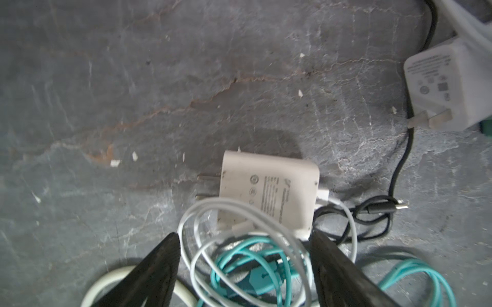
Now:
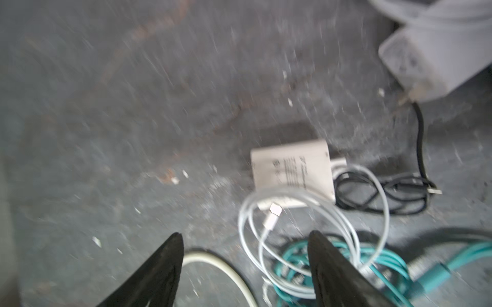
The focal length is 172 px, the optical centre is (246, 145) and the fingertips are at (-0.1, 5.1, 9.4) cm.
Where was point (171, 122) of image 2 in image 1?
[122, 74]
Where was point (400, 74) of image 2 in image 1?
[416, 95]
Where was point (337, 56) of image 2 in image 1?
[363, 54]
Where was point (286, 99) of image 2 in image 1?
[296, 86]
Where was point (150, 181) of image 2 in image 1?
[69, 157]
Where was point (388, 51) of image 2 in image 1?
[418, 67]
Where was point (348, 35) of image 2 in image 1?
[380, 32]
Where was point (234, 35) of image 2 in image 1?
out of view
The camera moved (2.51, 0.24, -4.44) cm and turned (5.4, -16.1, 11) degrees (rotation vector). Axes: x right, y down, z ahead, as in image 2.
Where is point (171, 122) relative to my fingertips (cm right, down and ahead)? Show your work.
Match in image 1: (122, 74)
Lens distortion: small
Corrected for the turn = (122, 74) rotated by (-5.4, 16.1, -11) degrees = (179, 117)
Shift in x = 179 − 171 = 8 px, too small to triangulate
Depth by eye ≈ 18.2 cm
Right of the camera ≈ -7.9 cm
Down from the camera ≈ -2.2 cm
Offset = (right, down, depth) − fingertips = (-7.9, -2.2, 18.2) − (-0.1, 5.1, 9.4) = (-7.8, -7.3, 8.8) cm
If I closed now, would that point be between the fingertips? no
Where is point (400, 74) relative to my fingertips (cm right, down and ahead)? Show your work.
Match in image 1: (416, 95)
Lens distortion: small
Corrected for the turn = (416, 95) rotated by (-5.4, 16.1, -11) degrees = (521, 46)
Shift in x = 521 − 400 = 121 px
Pixels from centre = 521 − 246 = 275 px
Depth = (focal length × move right − pixels from centre × move ahead) / shift = (172 × 2.51 − 275 × (-4.44)) / 121 = (431.72 − (-1221)) / 121 = 1652.72 / 121 = 13.7 cm
Right of the camera ≈ 12.3 cm
Down from the camera ≈ -5.2 cm
Offset = (right, down, depth) − fingertips = (12.3, -5.2, 13.7) − (-0.1, 5.1, 9.4) = (12.4, -10.3, 4.3) cm
If I closed now, would that point be between the fingertips? no
